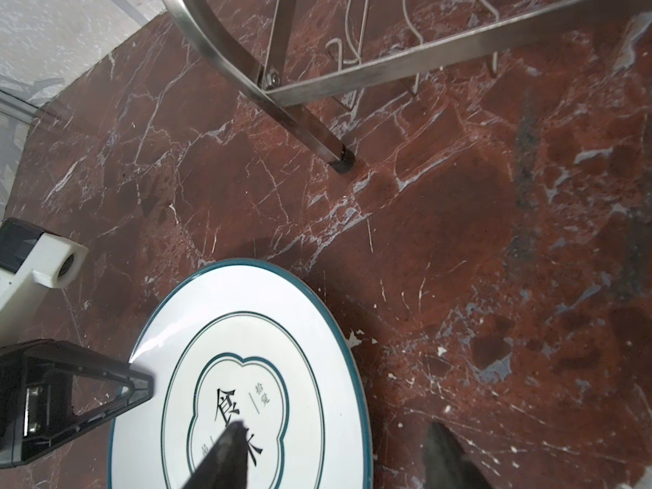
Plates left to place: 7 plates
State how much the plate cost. Can't tell from the photo.
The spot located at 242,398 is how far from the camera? 23.7 cm
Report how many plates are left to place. There are 7 plates left to place.
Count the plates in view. One plate.
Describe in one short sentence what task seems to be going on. A gripper seems to be handling a plate near a metal rack, perhaps to pick it up or put it down.
